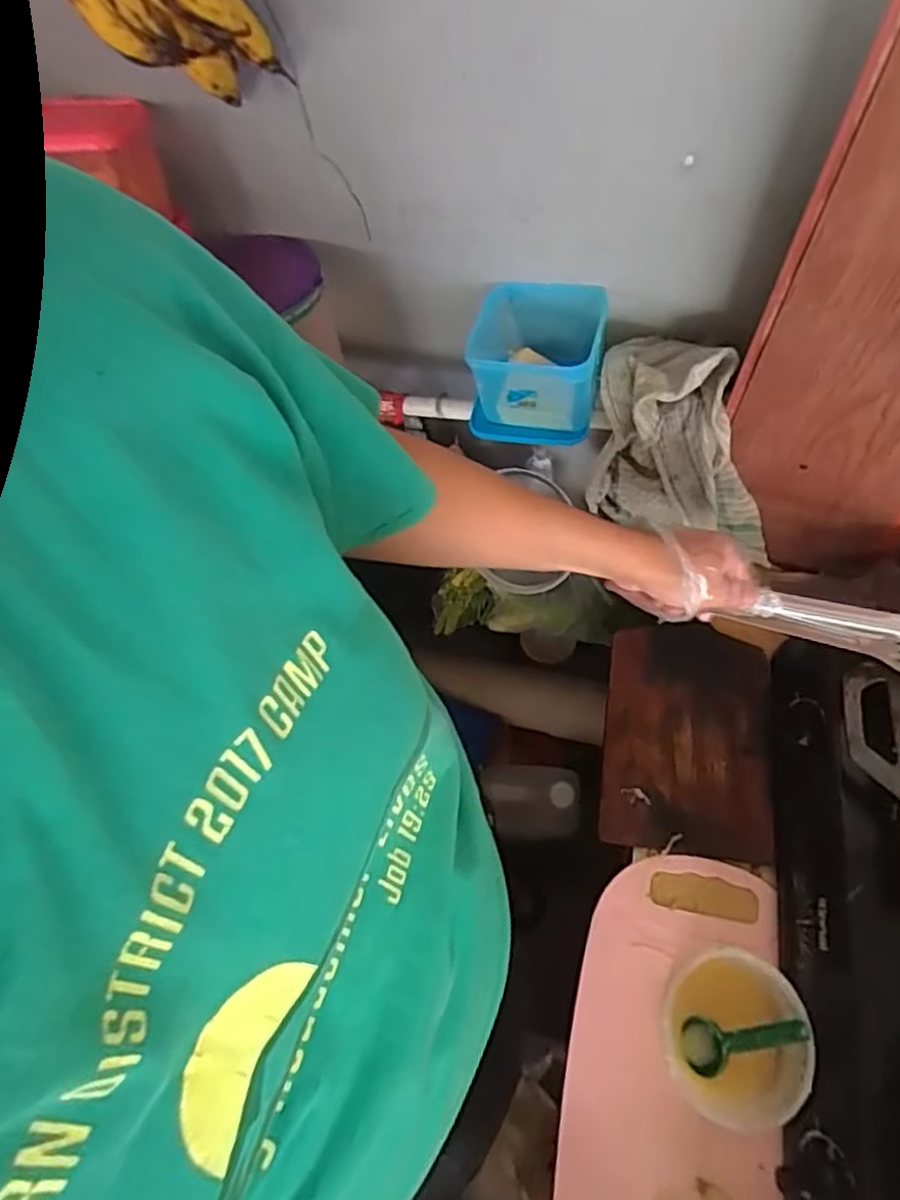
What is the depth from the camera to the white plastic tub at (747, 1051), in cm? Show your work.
Opposite edges: (738, 948), (739, 1132)
Real span parallel to the image plane ~ 15.7 cm
Span in pixels = sqrt((739 - 738)**2 + (1132 - 948)**2) = 184 px
Focal length ~ 690 px
Distance from the camera = focal length * real span / span in pixels = 690 * 15.7 / 184 = 58.9 cm
